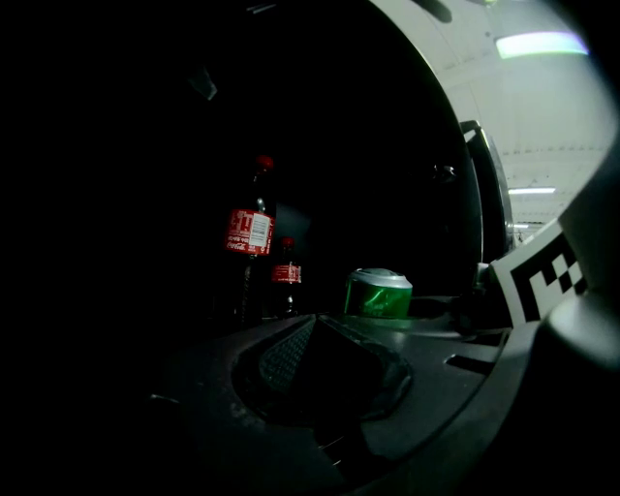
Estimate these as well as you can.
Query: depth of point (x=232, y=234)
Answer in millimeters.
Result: 135
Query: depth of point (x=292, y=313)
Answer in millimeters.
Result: 247
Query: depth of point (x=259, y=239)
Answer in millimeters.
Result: 146
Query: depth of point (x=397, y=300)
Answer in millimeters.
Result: 103
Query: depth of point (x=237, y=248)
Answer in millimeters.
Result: 135
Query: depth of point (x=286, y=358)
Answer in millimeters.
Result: 71
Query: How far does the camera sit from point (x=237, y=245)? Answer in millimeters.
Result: 135
